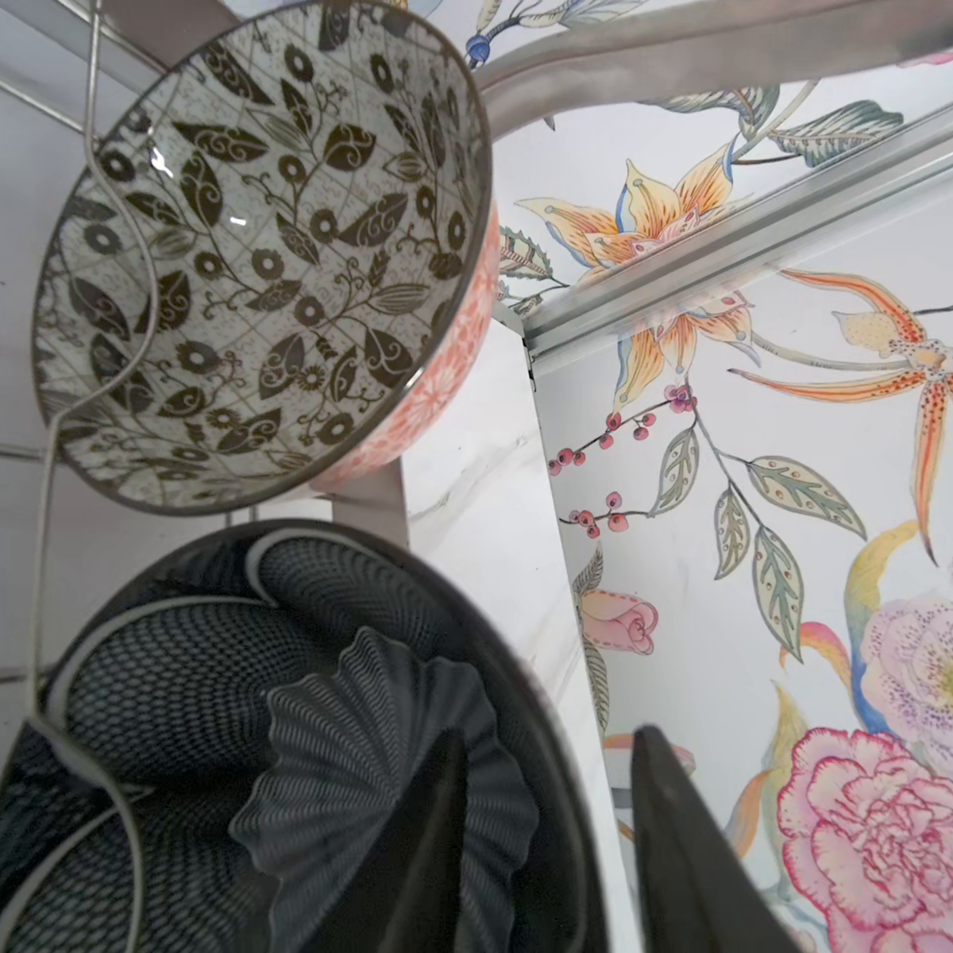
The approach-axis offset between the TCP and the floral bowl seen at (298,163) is 11.5 cm.
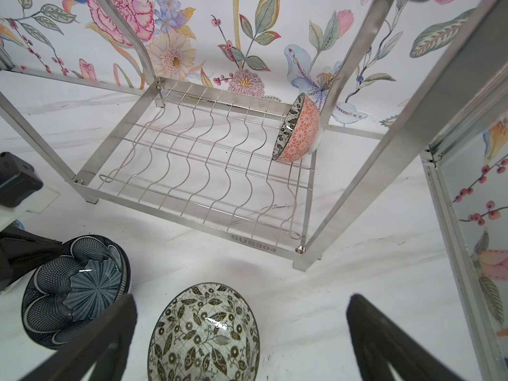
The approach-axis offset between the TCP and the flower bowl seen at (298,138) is 26.1 cm.
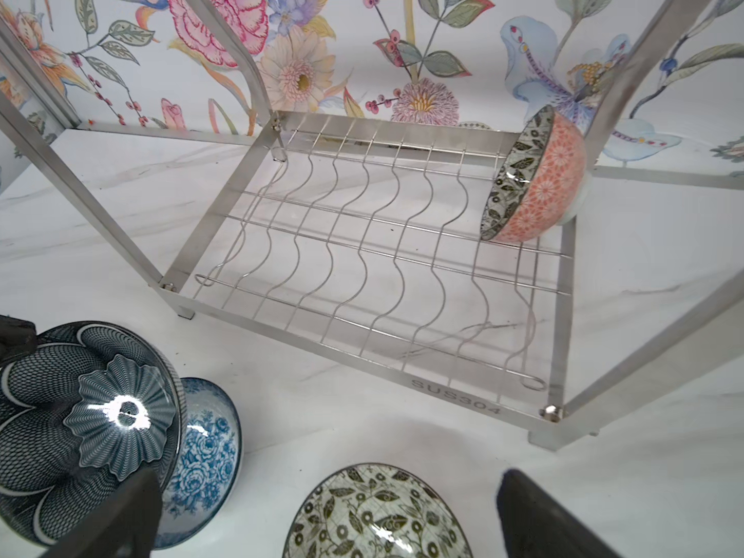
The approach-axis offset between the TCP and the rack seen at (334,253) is 33.0 cm.
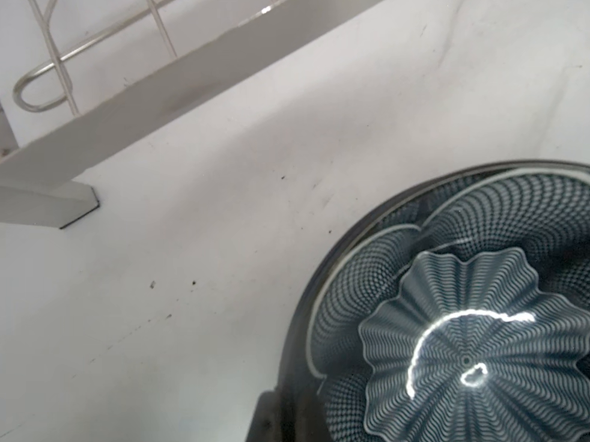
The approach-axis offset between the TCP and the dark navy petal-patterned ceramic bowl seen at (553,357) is 3.1 cm.
